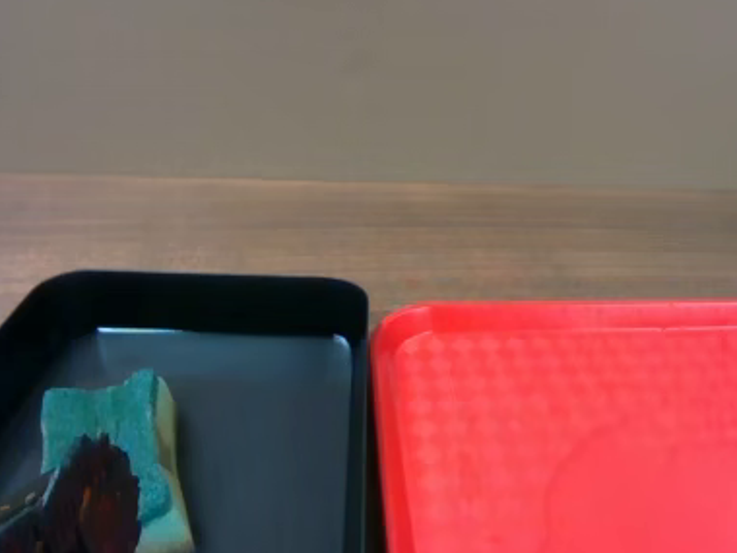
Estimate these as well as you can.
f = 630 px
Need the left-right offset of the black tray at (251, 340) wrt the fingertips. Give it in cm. 12.0 left
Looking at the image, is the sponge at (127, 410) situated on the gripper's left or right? left
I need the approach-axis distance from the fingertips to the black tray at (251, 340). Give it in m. 0.248
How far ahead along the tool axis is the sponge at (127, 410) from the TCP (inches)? 6.0
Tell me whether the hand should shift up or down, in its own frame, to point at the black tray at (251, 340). down
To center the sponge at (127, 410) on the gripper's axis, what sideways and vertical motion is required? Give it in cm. 14.6 left; 11.6 down
